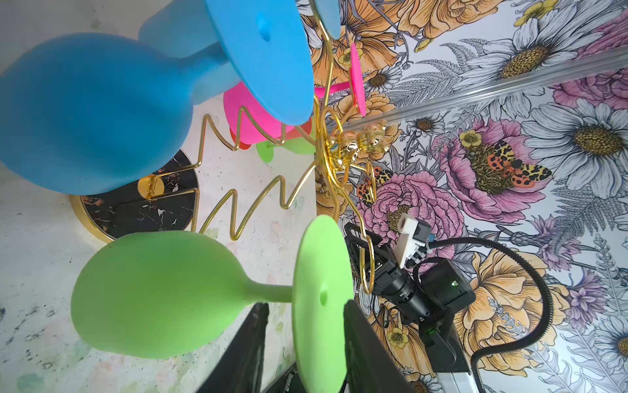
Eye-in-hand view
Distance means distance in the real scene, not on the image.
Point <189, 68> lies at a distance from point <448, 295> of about 466 mm.
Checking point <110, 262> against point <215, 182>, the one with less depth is point <110, 262>.
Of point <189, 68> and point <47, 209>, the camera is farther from point <47, 209>.
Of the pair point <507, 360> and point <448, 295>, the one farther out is point <507, 360>.
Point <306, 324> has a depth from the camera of 87 mm.
